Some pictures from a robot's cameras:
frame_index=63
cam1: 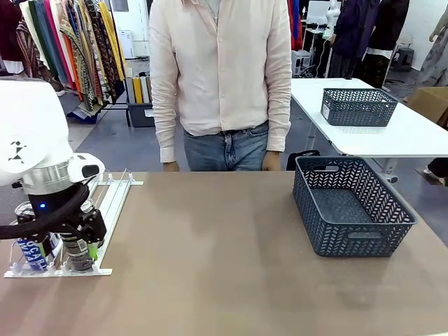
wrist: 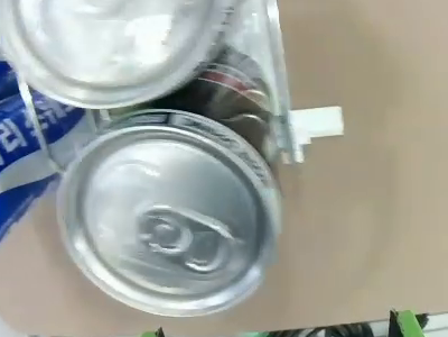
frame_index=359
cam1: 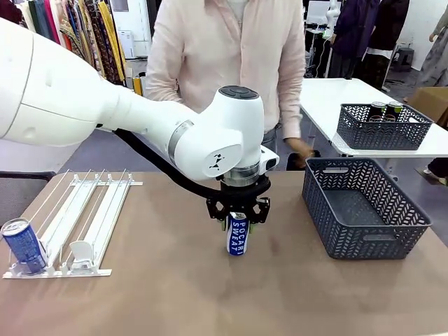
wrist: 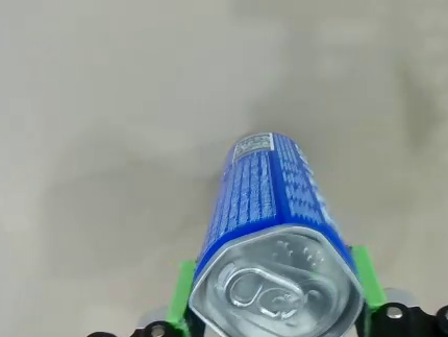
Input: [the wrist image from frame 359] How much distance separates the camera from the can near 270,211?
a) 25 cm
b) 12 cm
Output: b)
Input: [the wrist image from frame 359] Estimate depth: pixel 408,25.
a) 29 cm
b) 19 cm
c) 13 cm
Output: b)
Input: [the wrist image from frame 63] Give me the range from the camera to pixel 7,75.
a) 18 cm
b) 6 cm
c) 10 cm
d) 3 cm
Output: a)
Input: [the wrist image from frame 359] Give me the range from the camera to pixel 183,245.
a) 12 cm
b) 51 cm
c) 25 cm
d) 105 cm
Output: c)
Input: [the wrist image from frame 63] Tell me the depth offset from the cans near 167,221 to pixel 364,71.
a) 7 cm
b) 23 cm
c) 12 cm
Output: c)
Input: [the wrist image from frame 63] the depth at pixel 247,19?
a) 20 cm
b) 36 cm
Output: a)
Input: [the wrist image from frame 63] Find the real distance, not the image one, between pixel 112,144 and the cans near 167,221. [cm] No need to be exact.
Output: 2 cm
